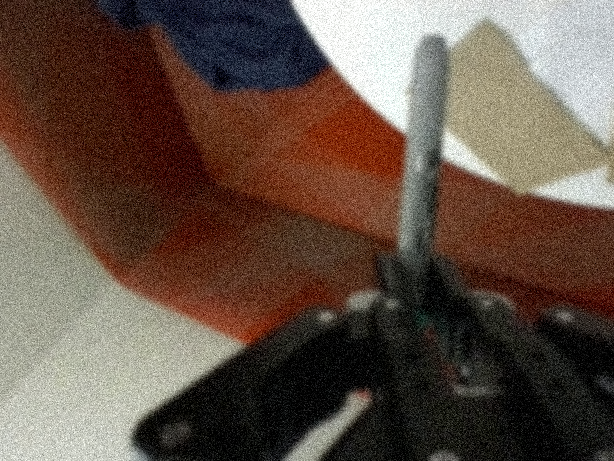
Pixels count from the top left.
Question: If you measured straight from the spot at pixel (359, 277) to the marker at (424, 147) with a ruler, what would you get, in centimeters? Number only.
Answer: 94.4

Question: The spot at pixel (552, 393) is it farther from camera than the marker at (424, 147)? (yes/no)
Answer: no

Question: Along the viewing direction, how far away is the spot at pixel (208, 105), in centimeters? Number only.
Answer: 108.5

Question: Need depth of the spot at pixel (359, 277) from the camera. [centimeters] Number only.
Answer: 107.6

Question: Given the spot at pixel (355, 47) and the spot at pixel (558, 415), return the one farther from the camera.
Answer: spot at pixel (355, 47)

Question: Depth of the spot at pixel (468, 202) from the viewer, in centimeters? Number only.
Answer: 87.9

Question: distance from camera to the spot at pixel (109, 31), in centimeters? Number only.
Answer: 95.9

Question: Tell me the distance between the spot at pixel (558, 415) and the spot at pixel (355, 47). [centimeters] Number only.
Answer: 43.4

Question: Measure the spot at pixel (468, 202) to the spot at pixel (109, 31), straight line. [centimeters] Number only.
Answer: 78.5

